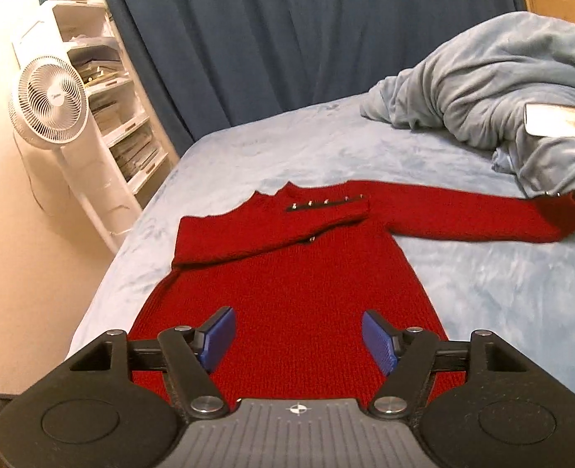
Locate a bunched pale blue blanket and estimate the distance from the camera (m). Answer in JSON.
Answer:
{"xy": [510, 87], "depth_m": 0.490}

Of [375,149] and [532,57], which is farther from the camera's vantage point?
[375,149]

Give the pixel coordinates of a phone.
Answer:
[562, 122]

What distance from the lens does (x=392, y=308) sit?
0.391 m

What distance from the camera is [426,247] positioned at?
0.474 metres

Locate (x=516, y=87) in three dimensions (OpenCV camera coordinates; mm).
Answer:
(493, -324, 481)

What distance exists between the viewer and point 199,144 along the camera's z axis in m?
1.450

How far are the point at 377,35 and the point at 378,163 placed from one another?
0.902 m

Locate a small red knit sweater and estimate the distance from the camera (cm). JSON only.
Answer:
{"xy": [294, 278], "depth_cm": 49.7}

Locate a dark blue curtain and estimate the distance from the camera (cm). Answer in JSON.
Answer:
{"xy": [302, 33], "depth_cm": 124.0}

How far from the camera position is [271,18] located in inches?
47.37

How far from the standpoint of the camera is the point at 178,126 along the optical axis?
1.490m

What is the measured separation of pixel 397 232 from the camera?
51.4 cm

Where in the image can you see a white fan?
(49, 104)

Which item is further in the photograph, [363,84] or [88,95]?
[363,84]

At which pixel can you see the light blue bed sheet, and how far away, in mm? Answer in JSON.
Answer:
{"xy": [489, 286], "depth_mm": 368}

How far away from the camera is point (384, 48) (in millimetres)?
1236

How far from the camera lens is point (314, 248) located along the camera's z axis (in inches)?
21.29

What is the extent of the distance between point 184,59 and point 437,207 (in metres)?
1.349

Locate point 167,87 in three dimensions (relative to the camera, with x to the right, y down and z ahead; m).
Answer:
(-0.612, -0.738, 1.357)

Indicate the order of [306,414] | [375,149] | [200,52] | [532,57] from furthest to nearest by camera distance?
[200,52] > [375,149] > [532,57] > [306,414]

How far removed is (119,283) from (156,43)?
1199 mm

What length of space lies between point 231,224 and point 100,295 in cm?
38.0
